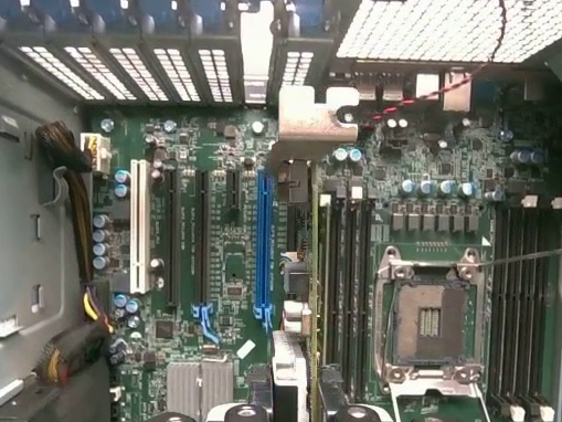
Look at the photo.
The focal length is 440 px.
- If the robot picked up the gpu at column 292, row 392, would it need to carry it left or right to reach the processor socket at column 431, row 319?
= right
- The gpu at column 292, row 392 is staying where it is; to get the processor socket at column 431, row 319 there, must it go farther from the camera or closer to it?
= closer
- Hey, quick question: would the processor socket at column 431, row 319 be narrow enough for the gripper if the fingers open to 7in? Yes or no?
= Yes.
